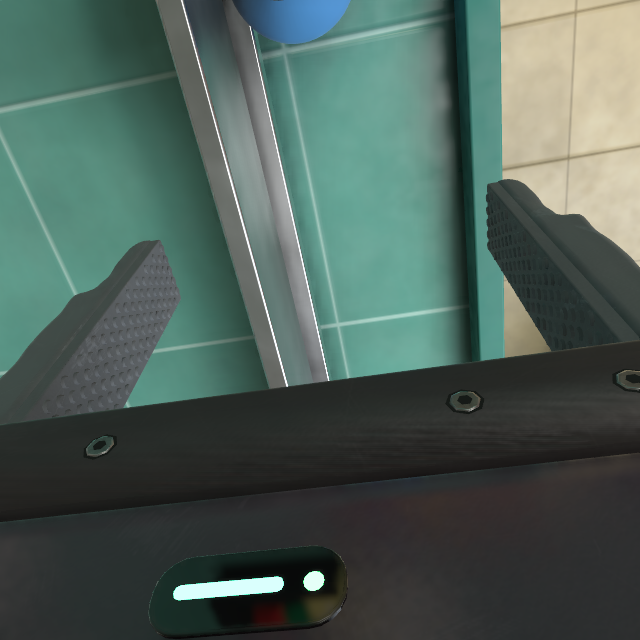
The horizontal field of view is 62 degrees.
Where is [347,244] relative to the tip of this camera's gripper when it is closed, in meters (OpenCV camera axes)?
(0.021, -0.035, 0.246)

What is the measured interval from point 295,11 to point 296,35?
0.083 feet

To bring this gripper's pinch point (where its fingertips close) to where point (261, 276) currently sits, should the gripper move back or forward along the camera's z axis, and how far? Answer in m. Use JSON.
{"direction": "forward", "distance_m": 0.142}

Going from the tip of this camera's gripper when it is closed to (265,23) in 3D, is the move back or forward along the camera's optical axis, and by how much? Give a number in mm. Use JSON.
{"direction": "forward", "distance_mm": 71}

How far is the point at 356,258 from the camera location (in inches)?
17.16

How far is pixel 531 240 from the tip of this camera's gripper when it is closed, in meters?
0.07

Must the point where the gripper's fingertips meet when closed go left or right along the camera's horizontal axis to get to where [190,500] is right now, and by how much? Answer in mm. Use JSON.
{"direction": "left", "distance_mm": 17}

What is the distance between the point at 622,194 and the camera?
1.28 metres

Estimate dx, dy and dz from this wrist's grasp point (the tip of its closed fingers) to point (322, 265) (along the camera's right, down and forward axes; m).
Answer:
(0.001, -0.019, 0.256)

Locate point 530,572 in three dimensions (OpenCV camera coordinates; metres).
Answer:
(0.019, 0.022, 0.047)

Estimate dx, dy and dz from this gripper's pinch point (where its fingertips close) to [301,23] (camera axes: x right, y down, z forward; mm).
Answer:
(-10, -115, 68)

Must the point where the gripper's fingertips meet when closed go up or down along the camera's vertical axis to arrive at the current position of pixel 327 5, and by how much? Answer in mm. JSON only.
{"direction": "up", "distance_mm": 121}

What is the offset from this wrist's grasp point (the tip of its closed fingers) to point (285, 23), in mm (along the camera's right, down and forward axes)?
(-18, -114, 66)

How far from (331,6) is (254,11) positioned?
0.120 feet

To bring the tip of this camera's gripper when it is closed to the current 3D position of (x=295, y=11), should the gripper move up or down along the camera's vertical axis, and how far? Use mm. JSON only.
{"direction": "up", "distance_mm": 113}

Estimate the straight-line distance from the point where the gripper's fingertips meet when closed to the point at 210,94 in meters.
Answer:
0.14

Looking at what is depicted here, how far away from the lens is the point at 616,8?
108.6 centimetres

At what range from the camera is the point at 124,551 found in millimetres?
57

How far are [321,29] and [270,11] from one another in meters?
0.04

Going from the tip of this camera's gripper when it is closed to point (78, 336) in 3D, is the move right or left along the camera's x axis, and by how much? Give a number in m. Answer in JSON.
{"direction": "left", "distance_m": 0.061}
